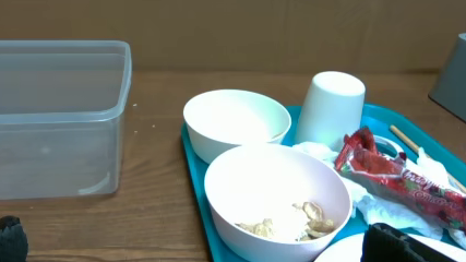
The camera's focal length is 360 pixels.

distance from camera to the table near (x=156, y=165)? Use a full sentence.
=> Looking through the camera, the table near (x=156, y=165) is about 383 millimetres away.
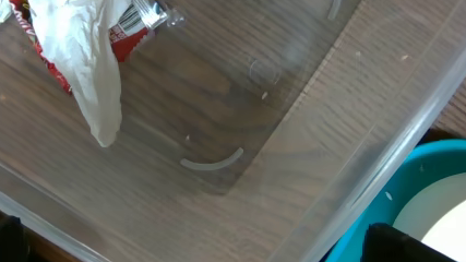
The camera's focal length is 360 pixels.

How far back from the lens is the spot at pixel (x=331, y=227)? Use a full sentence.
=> The camera depth at the spot at pixel (x=331, y=227) is 228 millimetres.
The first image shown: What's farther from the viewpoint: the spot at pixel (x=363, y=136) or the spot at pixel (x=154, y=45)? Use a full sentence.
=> Of the spot at pixel (x=363, y=136) and the spot at pixel (x=154, y=45), the one farther from the camera is the spot at pixel (x=154, y=45).
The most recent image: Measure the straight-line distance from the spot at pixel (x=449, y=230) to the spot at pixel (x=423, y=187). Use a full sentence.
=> The Euclidean distance from the spot at pixel (x=449, y=230) to the spot at pixel (x=423, y=187) measures 42 millimetres.
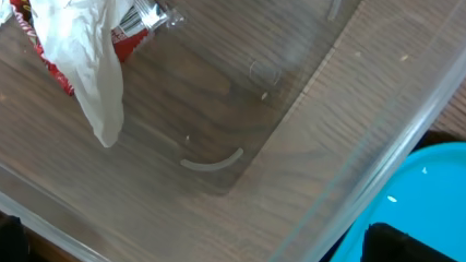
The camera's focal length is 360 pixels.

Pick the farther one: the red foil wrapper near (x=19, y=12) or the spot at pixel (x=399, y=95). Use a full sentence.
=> Ranking the red foil wrapper near (x=19, y=12) and the spot at pixel (x=399, y=95) by depth, the farther comes out as the spot at pixel (x=399, y=95).
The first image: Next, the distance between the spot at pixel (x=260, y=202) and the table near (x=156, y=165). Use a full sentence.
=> The direct distance between the spot at pixel (x=260, y=202) and the table near (x=156, y=165) works out to 120 millimetres.
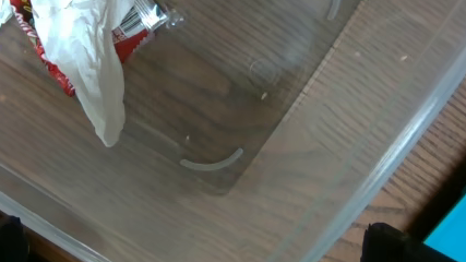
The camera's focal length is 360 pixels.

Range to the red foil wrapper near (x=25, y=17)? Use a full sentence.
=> Relative to the camera, the red foil wrapper near (x=25, y=17) sits at a depth of 161 millimetres.
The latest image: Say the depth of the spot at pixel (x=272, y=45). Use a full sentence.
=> The spot at pixel (x=272, y=45) lies at roughly 210 millimetres from the camera.
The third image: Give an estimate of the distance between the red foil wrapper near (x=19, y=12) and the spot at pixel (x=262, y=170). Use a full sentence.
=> The estimated distance from the spot at pixel (x=262, y=170) to the red foil wrapper near (x=19, y=12) is 160 millimetres.
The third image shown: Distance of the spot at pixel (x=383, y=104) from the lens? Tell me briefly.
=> The spot at pixel (x=383, y=104) sits 220 millimetres from the camera.
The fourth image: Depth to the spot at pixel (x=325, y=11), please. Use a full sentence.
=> The camera is separated from the spot at pixel (x=325, y=11) by 207 millimetres.
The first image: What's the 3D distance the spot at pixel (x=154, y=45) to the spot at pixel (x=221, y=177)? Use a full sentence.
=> The distance of the spot at pixel (x=154, y=45) from the spot at pixel (x=221, y=177) is about 339 millimetres.
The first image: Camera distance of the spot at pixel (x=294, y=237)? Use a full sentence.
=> In camera coordinates, the spot at pixel (x=294, y=237) has a depth of 310 millimetres.
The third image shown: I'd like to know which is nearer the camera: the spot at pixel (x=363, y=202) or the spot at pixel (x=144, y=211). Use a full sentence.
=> From the camera's viewpoint, the closer of the spot at pixel (x=363, y=202) and the spot at pixel (x=144, y=211) is the spot at pixel (x=363, y=202).
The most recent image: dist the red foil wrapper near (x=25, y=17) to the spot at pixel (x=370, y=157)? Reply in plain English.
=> Straight-line distance, the red foil wrapper near (x=25, y=17) to the spot at pixel (x=370, y=157): 209 millimetres.
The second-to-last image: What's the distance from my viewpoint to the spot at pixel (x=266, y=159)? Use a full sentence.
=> The range from the camera to the spot at pixel (x=266, y=159) is 224 millimetres.
